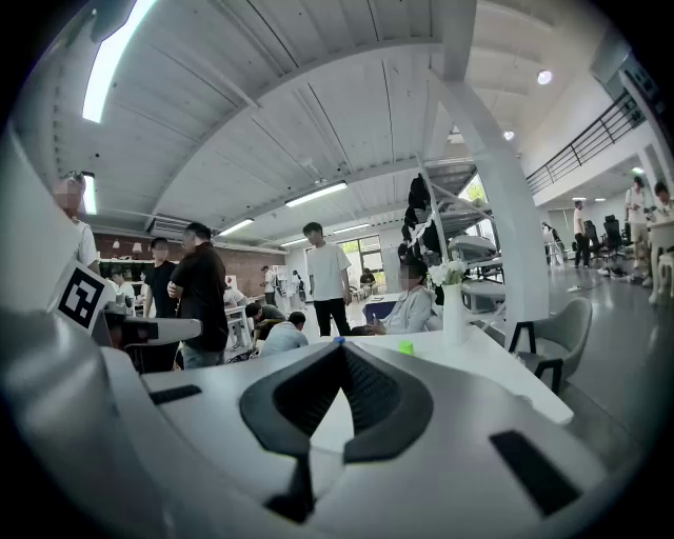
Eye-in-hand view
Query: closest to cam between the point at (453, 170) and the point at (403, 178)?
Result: The point at (453, 170)
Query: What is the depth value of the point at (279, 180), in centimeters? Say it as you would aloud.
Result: Two hundred fifty-three centimetres
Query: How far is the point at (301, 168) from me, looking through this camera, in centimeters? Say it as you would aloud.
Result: Two hundred thirty-four centimetres
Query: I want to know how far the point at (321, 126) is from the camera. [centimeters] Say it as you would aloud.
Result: One hundred fifty-eight centimetres
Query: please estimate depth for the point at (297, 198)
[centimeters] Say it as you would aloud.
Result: Two hundred sixty-two centimetres
